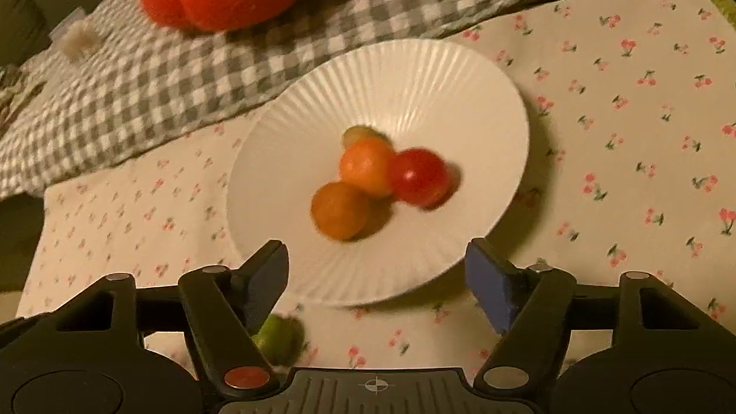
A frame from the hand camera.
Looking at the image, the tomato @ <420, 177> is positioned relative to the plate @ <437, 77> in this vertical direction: down.
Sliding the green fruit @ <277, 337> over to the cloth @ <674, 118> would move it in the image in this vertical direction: up.
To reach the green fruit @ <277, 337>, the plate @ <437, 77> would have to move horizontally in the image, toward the left.
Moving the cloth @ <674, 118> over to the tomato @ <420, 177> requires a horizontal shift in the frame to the left.
